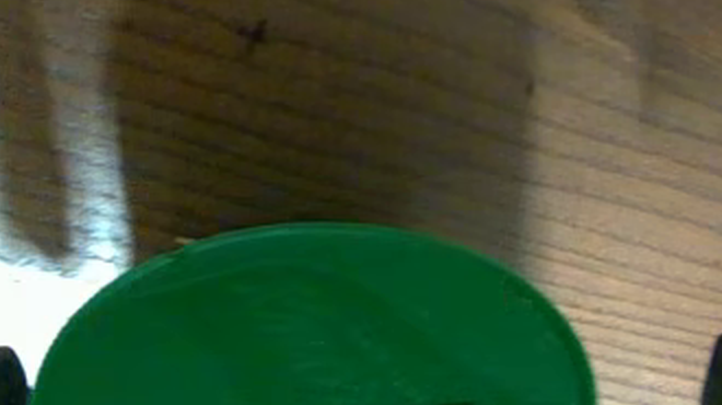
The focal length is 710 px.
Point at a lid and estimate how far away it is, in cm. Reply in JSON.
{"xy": [318, 382], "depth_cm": 8.0}
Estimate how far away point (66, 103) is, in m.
0.104
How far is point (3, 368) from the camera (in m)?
0.088
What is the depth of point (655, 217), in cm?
13.5
